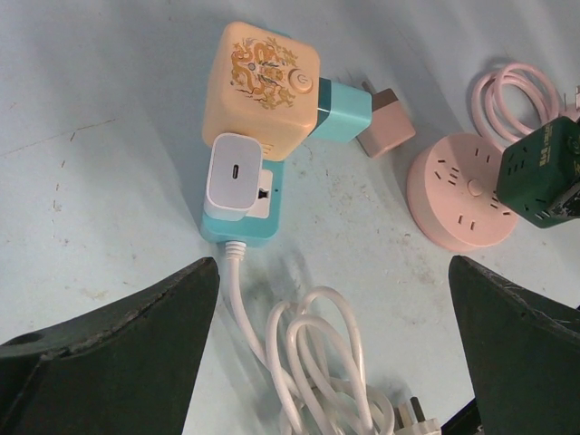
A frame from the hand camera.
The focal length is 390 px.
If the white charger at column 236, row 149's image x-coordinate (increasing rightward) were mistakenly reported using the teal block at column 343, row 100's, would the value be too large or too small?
too large
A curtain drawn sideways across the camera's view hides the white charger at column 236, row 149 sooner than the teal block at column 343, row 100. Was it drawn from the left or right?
left
